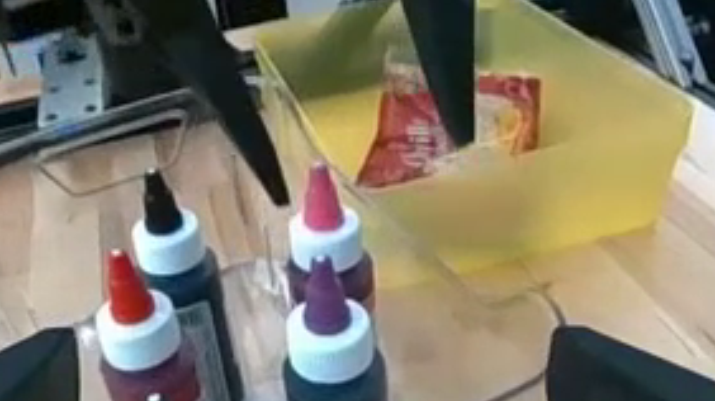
How much further away from here is pixel <138, 90> than pixel <632, 328>? Use a full sentence.
Along the depth axis, pixel <138, 90> lies beyond pixel <632, 328> by 7.6 inches.

I'd like to know which is nearer the camera: the bottles near <330, 371> or pixel <470, 282>. Use a full sentence.
Of the bottles near <330, 371> and pixel <470, 282>, the shallower in depth is the bottles near <330, 371>.

Please report the distance between the lens and pixel <597, 376>. Use a full sentence.
The camera's distance to pixel <597, 376> comes out to 3.9 inches.

